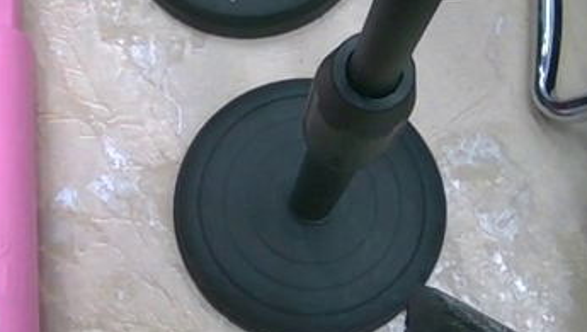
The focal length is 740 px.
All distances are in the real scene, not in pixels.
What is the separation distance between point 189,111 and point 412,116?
3.75 inches

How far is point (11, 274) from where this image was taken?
0.262 meters

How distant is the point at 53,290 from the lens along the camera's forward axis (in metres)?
0.293

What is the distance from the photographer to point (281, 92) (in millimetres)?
312

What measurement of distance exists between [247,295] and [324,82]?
0.437 feet

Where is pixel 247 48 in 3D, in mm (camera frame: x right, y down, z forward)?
(-21, -51, 328)

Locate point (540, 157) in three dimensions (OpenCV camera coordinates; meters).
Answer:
(0.102, -0.003, 0.326)

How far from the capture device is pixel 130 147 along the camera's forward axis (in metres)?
0.312

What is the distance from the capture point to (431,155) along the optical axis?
31.6 centimetres

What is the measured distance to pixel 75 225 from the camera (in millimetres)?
301

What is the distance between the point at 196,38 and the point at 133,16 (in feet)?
0.099

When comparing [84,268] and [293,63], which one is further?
[293,63]

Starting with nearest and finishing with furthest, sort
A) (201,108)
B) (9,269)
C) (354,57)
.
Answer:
(354,57), (9,269), (201,108)

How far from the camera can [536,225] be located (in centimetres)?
31.8

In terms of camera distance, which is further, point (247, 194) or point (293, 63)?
point (293, 63)

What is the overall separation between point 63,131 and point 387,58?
0.646ft

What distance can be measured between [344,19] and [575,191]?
0.399 ft

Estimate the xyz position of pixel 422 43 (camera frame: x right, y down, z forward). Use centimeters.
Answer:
(5.5, -5.3, 33.5)

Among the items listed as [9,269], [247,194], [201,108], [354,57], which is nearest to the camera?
[354,57]

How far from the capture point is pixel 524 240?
316 millimetres

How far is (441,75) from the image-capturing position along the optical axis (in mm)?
332

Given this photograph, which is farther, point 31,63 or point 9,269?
point 31,63

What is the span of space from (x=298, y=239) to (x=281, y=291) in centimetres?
2.2
